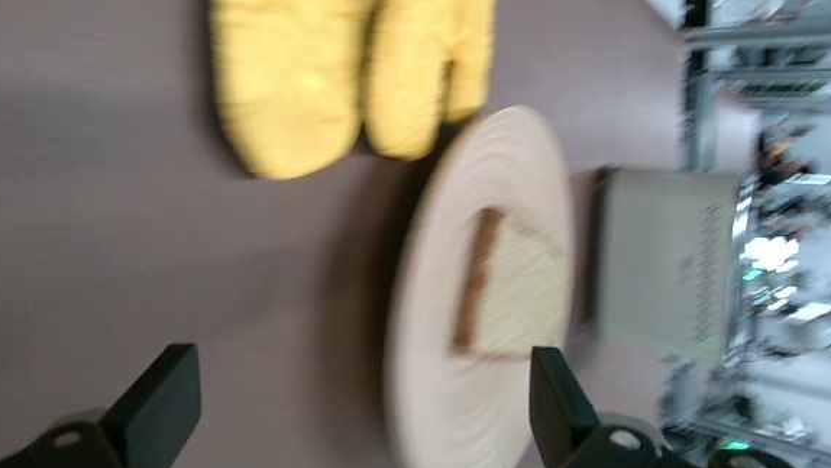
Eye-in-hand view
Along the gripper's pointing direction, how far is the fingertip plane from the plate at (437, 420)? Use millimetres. 240
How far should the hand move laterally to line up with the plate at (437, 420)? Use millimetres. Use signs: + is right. 38
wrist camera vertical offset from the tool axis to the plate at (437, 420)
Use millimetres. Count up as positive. -148
